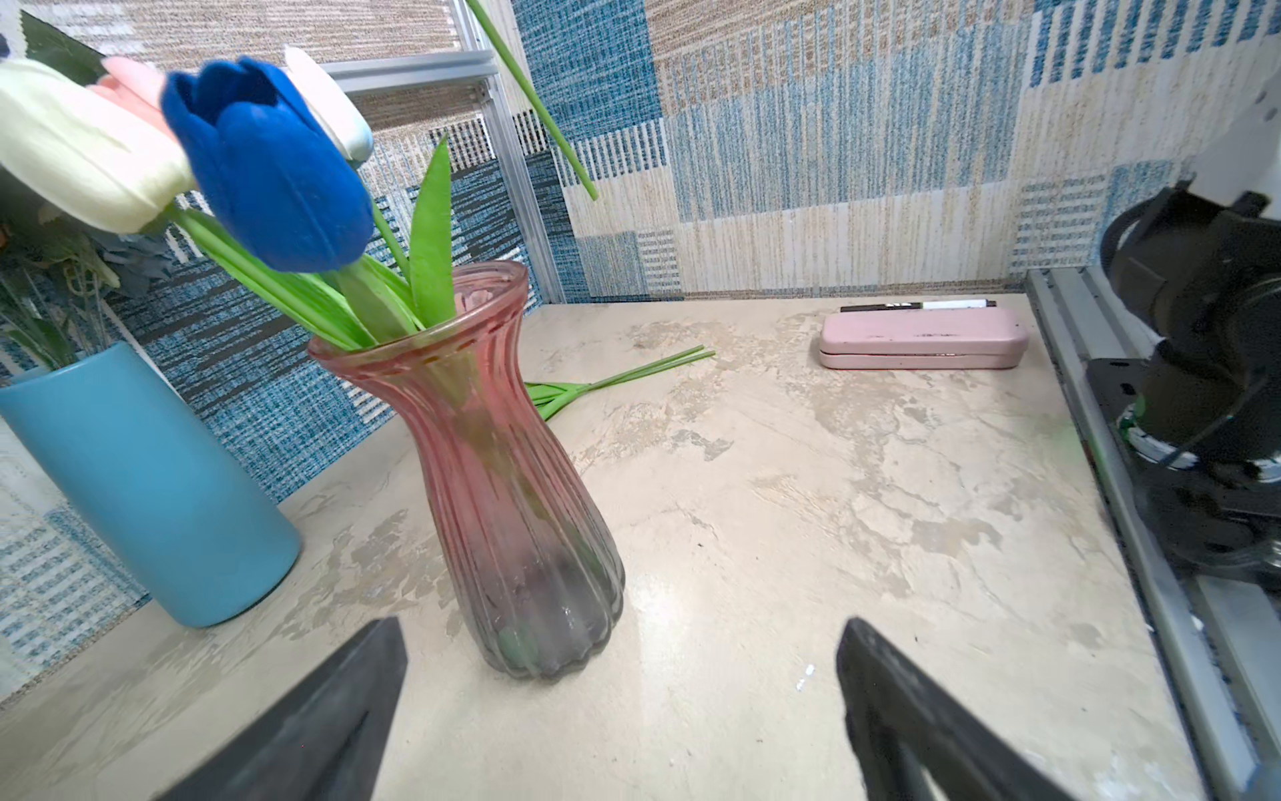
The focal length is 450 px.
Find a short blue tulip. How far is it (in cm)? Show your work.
Position in the image: (287, 195)
Edge pixels: (209, 205), (321, 126)
Size in pixels = sqrt((321 - 209)^2 + (205 - 126)^2) = 137 px
True size ≈ 3.1 cm
Depth = focal length * true size / size in pixels = 450 * 3.1 / 137 = 10.2 cm
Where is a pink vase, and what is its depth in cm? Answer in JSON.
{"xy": [531, 557], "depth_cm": 23.7}
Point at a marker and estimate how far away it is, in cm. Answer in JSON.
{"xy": [963, 304], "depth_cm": 46.0}
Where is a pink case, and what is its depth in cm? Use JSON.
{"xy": [901, 338], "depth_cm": 43.4}
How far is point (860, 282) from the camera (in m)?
0.63
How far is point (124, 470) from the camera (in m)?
0.32
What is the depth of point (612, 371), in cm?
58.4
